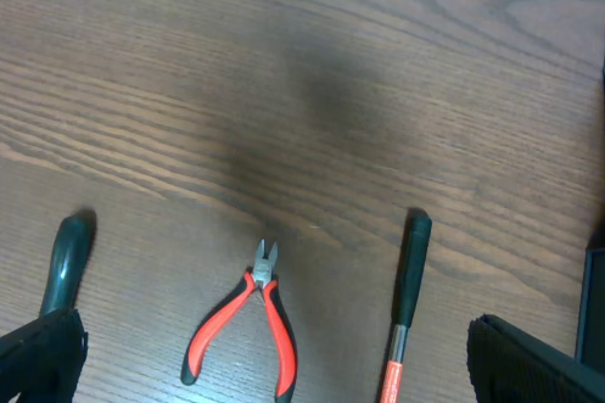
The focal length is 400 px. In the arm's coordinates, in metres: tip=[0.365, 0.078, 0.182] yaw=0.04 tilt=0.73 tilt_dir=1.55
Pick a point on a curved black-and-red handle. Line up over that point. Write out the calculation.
Curved black-and-red handle: at (222, 313)
Where the gripper would land: (259, 314)
Gap right in the picture ≈ -0.026 m
Gap up in the picture ≈ 0.001 m
Picture right, in the arm's axes = (cos(yaw), sin(yaw)) = (cos(0.04), sin(0.04)) = (0.999, 0.040)
Picture up, in the arm's axes = (-sin(yaw), cos(yaw)) = (-0.040, 0.999)
Move = gap right × picture right + gap up × picture up = -0.026 × (0.999, 0.040) + 0.001 × (-0.040, 0.999) = (-0.026, 0.000) m
Goal = tip + move = (0.365, 0.078) + (-0.026, 0.000) = (0.339, 0.078) m
Length of the move = √((-0.026)² + 0.000²) = 0.026 m
Lined up to begin with (within 0.02 m)? 0.026 ≥ 0.02, so no
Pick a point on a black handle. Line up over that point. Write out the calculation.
Black handle: at (76, 231)
Where the gripper would land: (259, 314)
Gap right in the picture ≈ -0.127 m
Gap up in the picture ≈ 0.053 m
Picture right, in the arm's axes = (cos(yaw), sin(yaw)) = (cos(0.04), sin(0.04)) = (0.999, 0.040)
Picture up, in the arm's axes = (-sin(yaw), cos(yaw)) = (-0.040, 0.999)
Move = gap right × picture right + gap up × picture up = -0.127 × (0.999, 0.040) + 0.053 × (-0.040, 0.999) = (-0.129, 0.048) m
Goal = tip + move = (0.365, 0.078) + (-0.129, 0.048) = (0.236, 0.126) m
Length of the move = √((-0.129)² + 0.048²) = 0.138 m
Lined up to begin with (within 0.02 m)? 0.138 ≥ 0.02, so no
